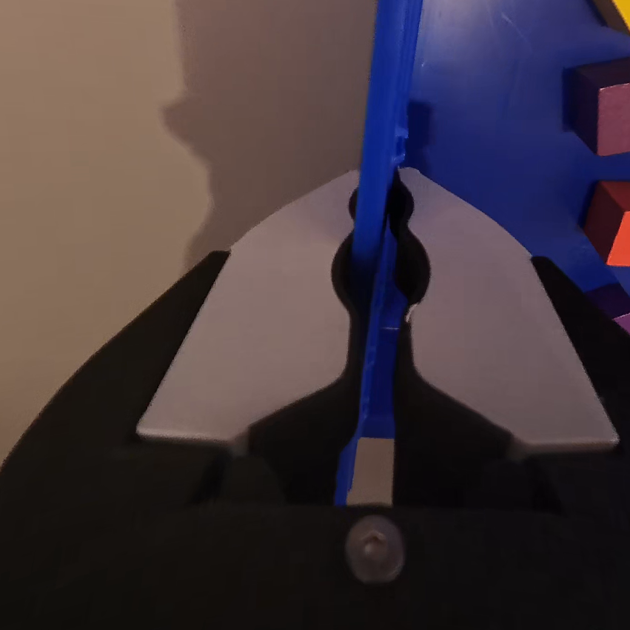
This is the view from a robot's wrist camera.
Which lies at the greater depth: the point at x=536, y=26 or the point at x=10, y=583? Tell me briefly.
Probably the point at x=536, y=26.
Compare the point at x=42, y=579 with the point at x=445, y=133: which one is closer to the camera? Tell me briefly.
The point at x=42, y=579 is closer.
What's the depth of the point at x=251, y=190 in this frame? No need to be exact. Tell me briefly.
I'd say 20 cm.
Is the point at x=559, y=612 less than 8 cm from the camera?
Yes
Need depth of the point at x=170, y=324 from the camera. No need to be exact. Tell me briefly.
Approximately 8 cm.
